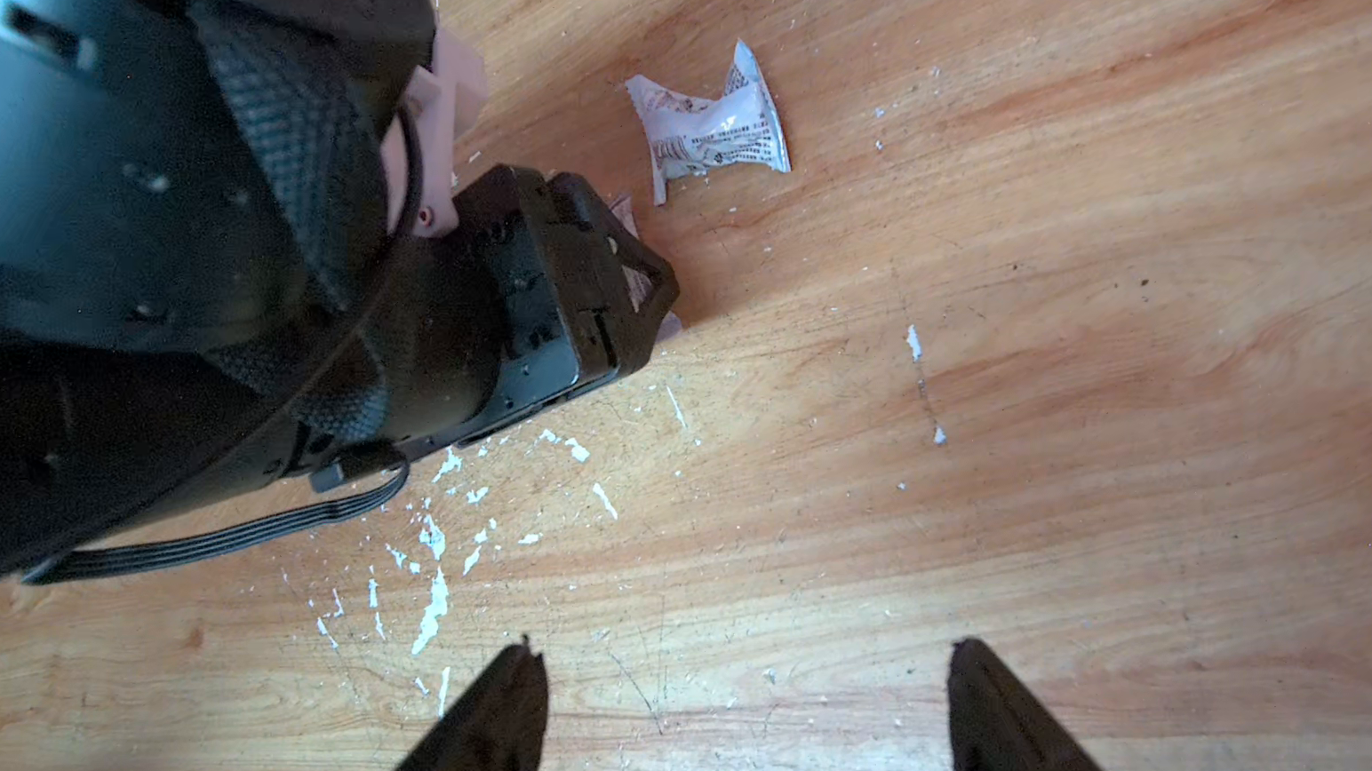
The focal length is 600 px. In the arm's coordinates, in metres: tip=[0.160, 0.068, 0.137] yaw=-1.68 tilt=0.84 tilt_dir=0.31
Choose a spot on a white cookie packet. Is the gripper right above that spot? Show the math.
White cookie packet: at (703, 132)
Where the gripper would land: (900, 597)
Gap right in the image ≈ -0.065 m
Gap up in the image ≈ 0.172 m
Image right, in the arm's axes = (cos(yaw), sin(yaw)) = (cos(-1.68), sin(-1.68)) = (-0.109, -0.994)
Image up, in the arm's axes = (-sin(yaw), cos(yaw)) = (0.994, -0.109)
Move = gap right * image right + gap up * image up = -0.065 * (-0.109, -0.994) + 0.172 * (0.994, -0.109) = (0.178, 0.046) m
Target = tip + move = (0.160, 0.068) + (0.178, 0.046) = (0.338, 0.114) m
Length of the move = sqrt(0.178^2 + 0.046^2) = 0.184 m
Lined up (within 0.02 m)? 0.184 >= 0.02, so no
